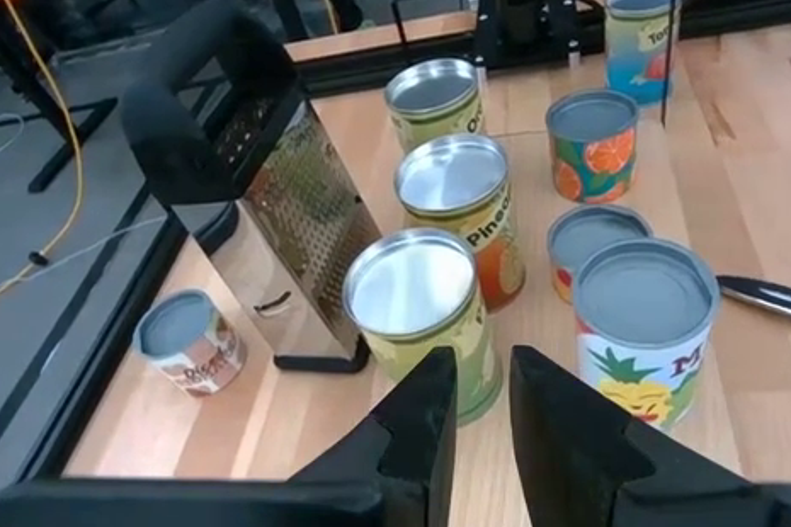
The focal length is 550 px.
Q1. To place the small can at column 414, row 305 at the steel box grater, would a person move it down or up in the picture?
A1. Up.

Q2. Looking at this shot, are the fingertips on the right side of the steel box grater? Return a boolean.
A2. True

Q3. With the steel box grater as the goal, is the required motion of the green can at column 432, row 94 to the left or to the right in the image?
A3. Left.

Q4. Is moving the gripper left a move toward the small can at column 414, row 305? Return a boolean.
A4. True

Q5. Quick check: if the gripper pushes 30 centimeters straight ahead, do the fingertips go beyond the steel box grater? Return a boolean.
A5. True

